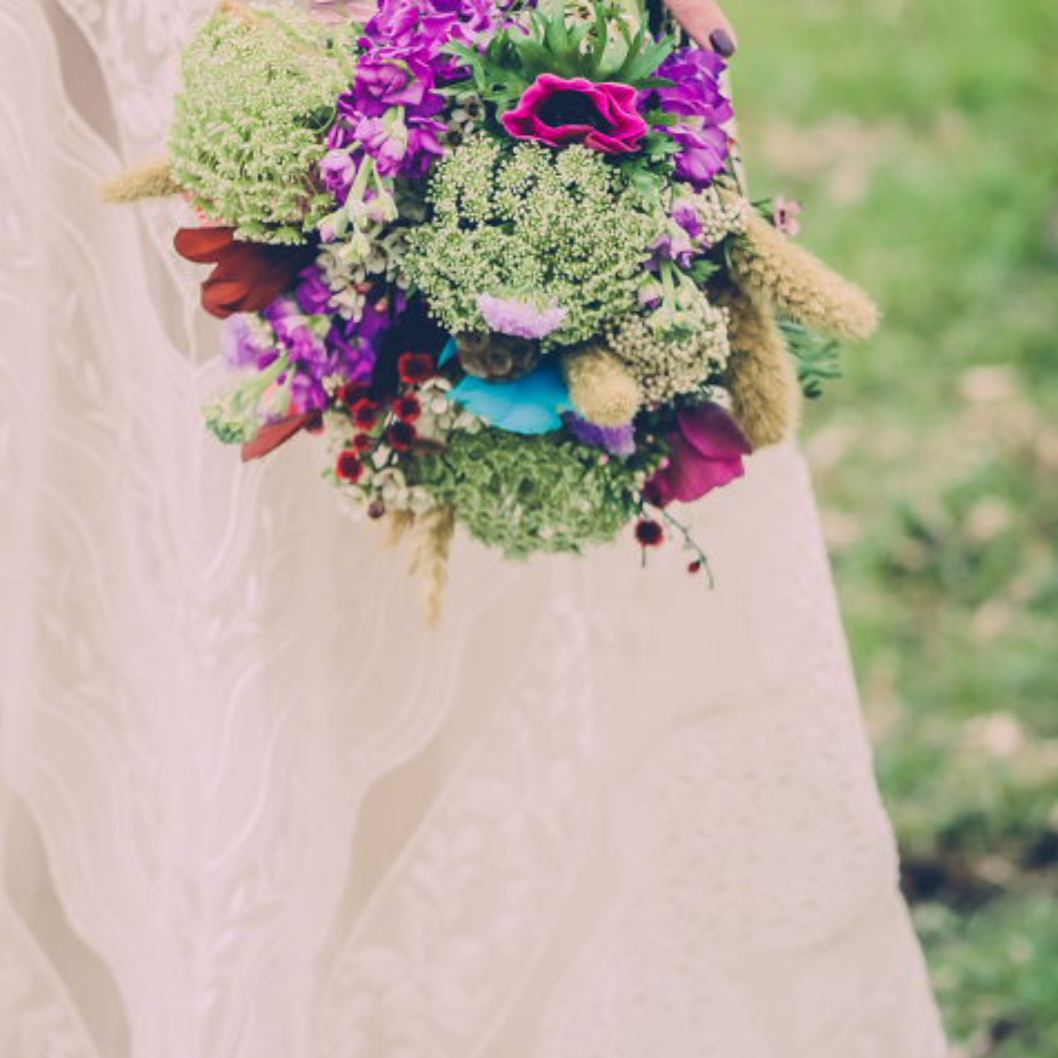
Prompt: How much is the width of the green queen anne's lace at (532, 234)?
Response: Roughly 3.8in.

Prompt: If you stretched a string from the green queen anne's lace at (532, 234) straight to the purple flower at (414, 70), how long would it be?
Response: Roughly 3.2in.

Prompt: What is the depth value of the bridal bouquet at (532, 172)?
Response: Roughly 36.8in.

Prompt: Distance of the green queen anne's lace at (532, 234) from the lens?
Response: Roughly 36.4in.

